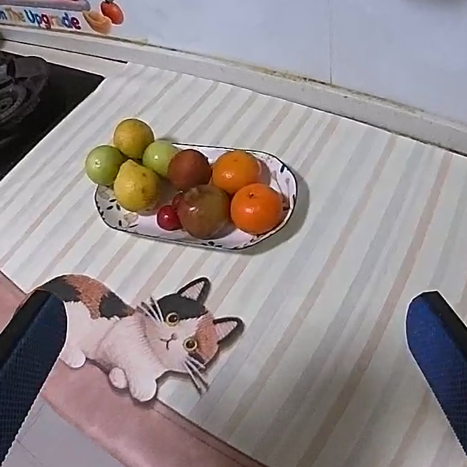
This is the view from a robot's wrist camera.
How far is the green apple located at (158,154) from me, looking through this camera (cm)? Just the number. 56.6
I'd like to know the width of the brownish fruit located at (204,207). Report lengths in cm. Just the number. 5.9
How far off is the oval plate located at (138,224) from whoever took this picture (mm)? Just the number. 550
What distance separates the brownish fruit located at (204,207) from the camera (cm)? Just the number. 49.0
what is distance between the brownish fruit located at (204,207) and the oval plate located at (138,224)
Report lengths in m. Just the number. 0.111
